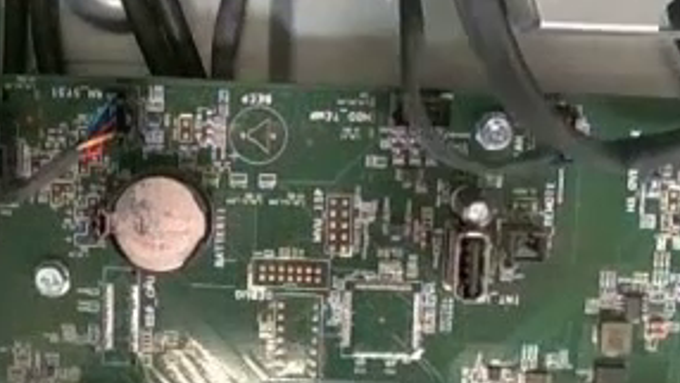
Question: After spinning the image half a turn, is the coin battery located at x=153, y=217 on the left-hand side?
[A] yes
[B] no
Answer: [B] no

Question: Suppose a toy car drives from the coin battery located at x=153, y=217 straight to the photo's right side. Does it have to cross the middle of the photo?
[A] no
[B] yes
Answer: [B] yes

